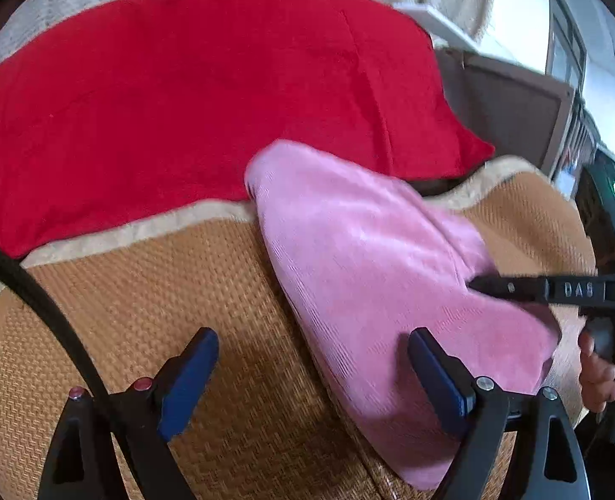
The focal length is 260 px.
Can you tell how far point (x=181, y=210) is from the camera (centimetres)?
34
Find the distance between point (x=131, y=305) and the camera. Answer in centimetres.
21
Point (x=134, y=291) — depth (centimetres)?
22
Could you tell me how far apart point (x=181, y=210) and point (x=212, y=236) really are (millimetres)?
87
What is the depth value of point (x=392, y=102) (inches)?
18
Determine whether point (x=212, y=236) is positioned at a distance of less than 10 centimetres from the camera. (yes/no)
no
